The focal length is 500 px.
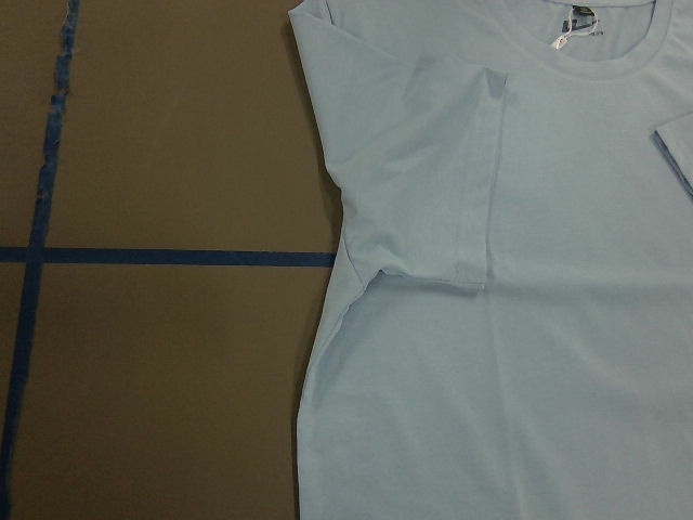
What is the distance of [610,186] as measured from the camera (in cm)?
39.7

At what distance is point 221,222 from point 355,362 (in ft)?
0.425

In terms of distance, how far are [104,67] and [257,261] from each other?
0.178 meters

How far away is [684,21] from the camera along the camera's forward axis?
45.7cm

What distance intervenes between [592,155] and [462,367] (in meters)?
0.206

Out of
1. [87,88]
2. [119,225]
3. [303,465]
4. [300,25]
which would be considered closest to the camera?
[303,465]

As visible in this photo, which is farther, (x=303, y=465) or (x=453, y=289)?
(x=453, y=289)

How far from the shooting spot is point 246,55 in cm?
37.7

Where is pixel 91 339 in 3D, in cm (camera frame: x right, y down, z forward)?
(-15.6, 4.7, 30.8)

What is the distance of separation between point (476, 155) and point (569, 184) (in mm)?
76

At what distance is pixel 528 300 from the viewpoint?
35.9 cm

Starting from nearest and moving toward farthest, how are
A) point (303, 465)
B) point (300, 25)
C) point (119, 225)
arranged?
point (303, 465) < point (119, 225) < point (300, 25)

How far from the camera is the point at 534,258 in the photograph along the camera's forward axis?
1.207 feet

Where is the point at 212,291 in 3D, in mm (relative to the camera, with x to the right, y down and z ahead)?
(-87, 19, 327)

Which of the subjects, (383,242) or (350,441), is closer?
(350,441)

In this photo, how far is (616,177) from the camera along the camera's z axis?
400mm

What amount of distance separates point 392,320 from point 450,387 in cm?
5.9

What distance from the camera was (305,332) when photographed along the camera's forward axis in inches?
12.98

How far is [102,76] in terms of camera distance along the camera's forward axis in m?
0.354

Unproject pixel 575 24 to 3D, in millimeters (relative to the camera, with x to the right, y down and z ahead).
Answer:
(199, -208, 437)

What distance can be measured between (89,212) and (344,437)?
21.9 centimetres

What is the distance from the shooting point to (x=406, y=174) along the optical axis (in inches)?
14.62

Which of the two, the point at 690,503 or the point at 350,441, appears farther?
the point at 690,503
